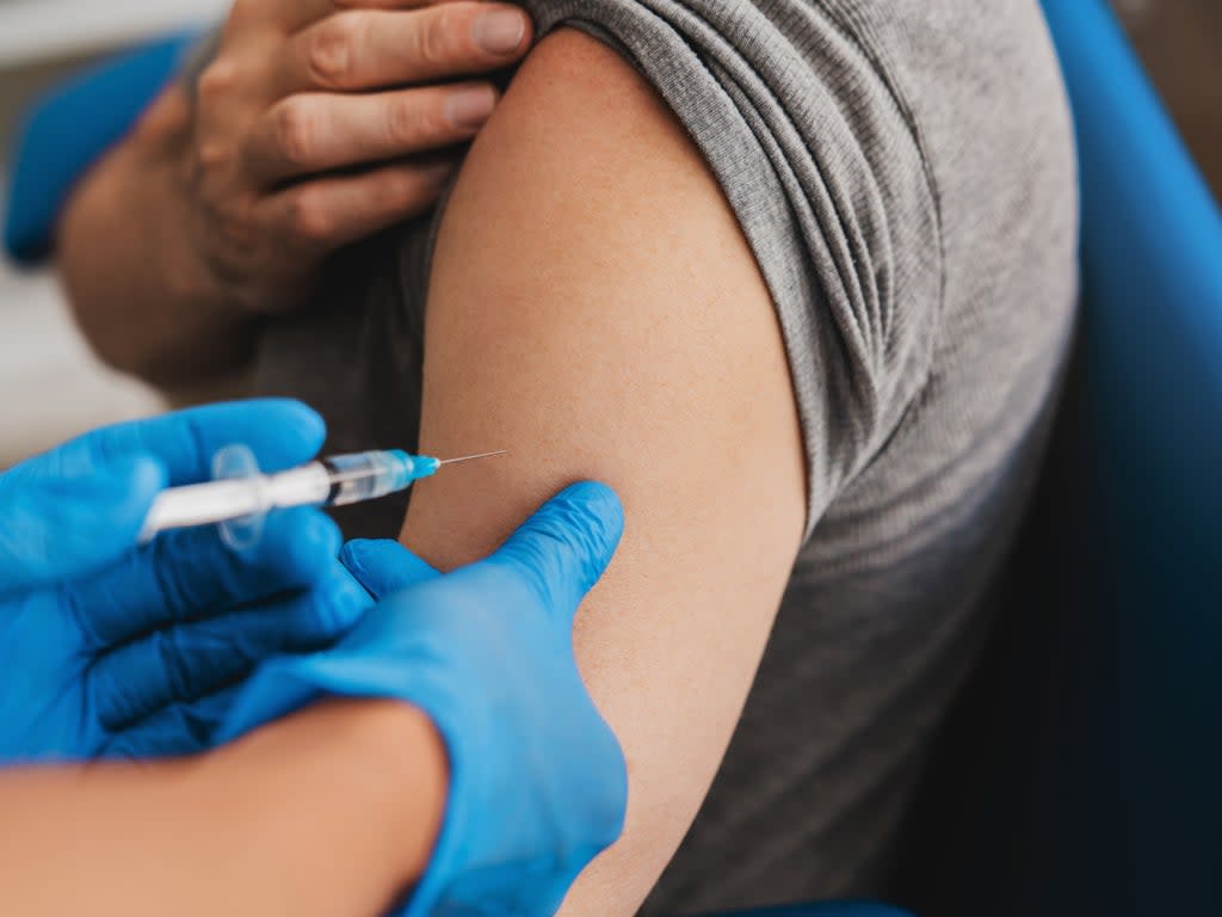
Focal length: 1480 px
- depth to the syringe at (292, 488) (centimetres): 43.0
